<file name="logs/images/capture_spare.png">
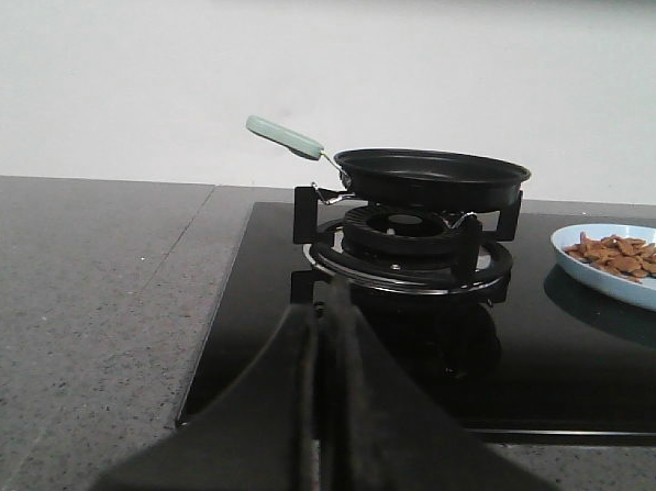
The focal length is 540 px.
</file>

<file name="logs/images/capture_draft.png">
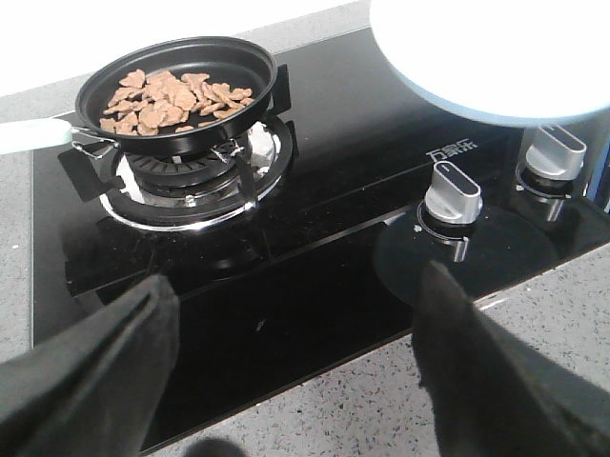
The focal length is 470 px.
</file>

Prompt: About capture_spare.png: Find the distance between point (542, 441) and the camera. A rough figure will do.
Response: 26 centimeters

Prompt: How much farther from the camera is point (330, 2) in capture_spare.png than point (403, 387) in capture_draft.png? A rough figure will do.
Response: 38 centimeters

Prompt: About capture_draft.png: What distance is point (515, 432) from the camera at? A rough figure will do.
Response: 7 centimeters

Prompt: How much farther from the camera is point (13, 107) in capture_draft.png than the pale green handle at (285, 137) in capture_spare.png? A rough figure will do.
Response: 15 centimeters

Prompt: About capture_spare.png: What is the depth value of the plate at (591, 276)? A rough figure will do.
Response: 42 centimeters

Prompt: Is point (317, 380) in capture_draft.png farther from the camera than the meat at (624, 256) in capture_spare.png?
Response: no

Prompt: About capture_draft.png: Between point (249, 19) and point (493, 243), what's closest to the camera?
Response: point (493, 243)

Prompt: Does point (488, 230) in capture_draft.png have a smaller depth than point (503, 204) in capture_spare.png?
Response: yes

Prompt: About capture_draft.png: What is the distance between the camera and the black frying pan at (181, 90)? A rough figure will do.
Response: 39 centimeters

